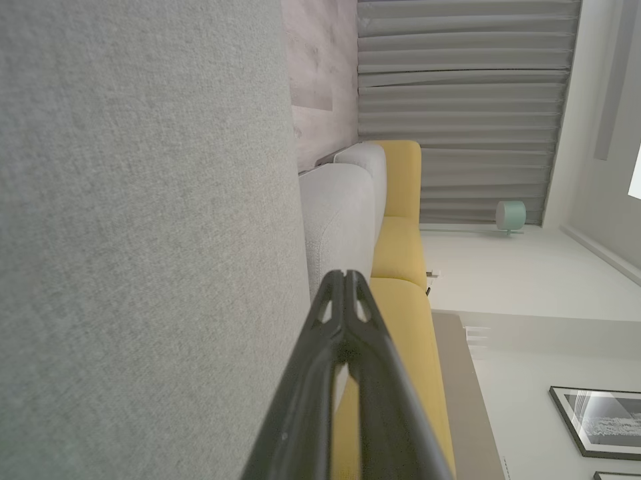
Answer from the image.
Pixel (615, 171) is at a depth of 2.11 m.
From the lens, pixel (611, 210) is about 2.15 m away.
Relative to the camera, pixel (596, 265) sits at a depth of 2.10 m.
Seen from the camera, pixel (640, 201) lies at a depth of 1.91 m.
